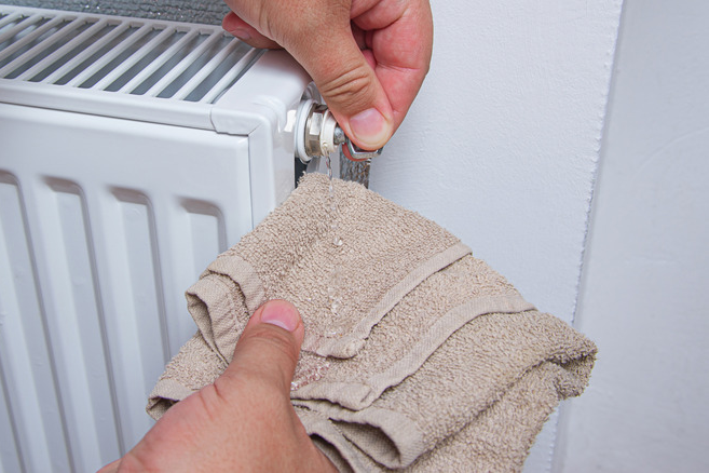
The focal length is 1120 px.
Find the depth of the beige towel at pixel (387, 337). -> ~60.6 cm
